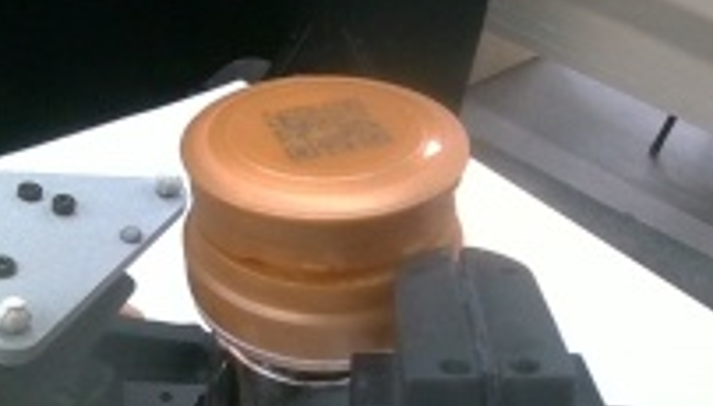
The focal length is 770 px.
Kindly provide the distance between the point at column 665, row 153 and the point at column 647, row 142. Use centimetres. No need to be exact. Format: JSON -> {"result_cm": 5}
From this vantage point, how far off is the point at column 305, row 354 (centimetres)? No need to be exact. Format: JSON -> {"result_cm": 10}
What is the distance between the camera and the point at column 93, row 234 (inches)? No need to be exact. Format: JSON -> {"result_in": 5}
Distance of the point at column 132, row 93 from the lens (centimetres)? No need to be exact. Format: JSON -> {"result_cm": 135}
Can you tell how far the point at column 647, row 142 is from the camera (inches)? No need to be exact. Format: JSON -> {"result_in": 73}
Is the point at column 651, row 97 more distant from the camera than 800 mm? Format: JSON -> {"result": true}
